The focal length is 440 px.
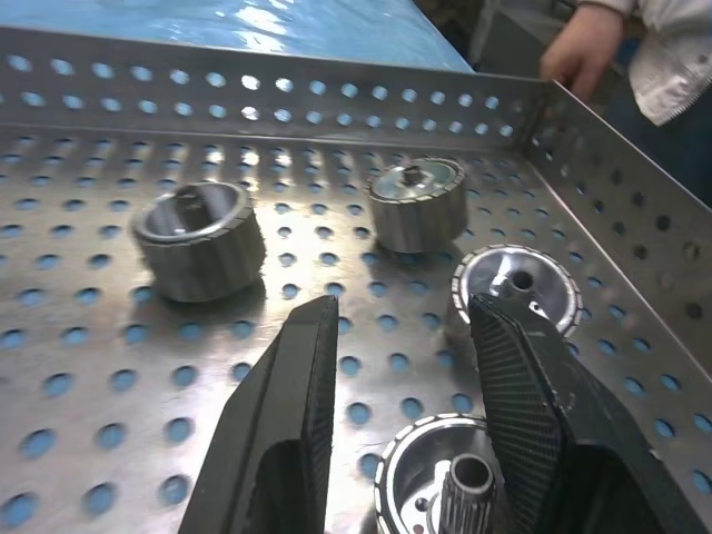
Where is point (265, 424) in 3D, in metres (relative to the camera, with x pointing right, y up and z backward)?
(-0.013, -0.023, -0.064)

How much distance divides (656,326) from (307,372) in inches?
5.88

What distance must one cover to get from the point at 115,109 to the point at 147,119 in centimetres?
1.4

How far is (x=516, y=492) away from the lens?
0.08 meters

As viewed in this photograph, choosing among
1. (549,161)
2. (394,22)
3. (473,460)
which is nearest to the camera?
(473,460)

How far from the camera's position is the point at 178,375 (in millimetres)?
122

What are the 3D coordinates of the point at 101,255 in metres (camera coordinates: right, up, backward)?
(-0.086, 0.006, -0.147)

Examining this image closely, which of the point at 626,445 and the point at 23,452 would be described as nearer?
the point at 626,445

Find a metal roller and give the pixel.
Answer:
(439, 490)

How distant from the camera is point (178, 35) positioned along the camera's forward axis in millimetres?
282

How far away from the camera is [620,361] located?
146 mm

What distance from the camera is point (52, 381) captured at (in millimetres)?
115

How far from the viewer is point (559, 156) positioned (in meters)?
0.21

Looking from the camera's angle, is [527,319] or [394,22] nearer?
[527,319]

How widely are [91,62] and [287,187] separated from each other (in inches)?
3.85

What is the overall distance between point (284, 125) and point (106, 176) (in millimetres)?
84

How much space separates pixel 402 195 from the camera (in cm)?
15.5

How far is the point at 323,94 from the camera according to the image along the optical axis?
8.19 inches
